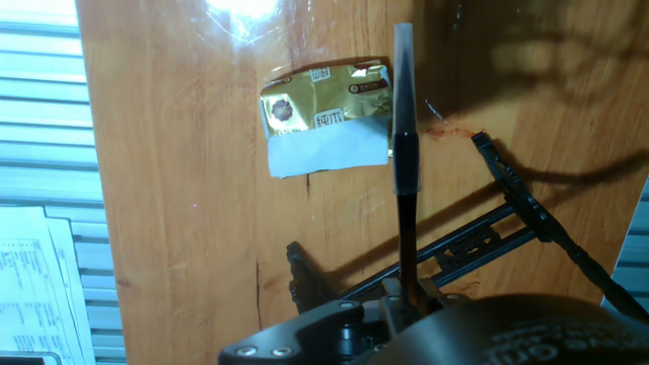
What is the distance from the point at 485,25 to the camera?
44.8cm

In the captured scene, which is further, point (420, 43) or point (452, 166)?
point (452, 166)

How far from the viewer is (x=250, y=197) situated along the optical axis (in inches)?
20.18

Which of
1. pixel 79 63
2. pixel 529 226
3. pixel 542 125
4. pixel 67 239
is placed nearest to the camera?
pixel 529 226

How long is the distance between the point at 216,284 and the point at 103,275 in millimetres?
132

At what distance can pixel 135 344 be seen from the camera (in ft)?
1.938

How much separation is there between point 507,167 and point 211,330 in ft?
1.335

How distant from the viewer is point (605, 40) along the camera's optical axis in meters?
0.457

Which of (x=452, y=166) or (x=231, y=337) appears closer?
(x=452, y=166)

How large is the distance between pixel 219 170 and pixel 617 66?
16.81 inches

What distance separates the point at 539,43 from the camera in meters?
0.456

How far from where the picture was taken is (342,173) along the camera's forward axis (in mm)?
505

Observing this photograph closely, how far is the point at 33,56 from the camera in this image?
1.466ft

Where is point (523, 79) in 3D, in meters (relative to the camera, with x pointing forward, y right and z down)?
(0.471, 0.197, -0.107)

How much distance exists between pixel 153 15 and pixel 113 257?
0.280m

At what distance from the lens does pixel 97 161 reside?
491mm

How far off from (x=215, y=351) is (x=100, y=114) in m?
0.328

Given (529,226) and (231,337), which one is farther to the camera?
(231,337)

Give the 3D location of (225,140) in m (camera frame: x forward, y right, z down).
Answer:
(0.485, -0.112, -0.047)

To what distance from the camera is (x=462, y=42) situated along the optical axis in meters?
0.453

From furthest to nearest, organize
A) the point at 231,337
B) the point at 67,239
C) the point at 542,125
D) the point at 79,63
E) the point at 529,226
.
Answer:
the point at 231,337 → the point at 67,239 → the point at 542,125 → the point at 79,63 → the point at 529,226

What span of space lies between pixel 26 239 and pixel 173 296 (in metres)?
0.176

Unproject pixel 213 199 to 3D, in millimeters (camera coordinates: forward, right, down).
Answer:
(512, -132, 16)
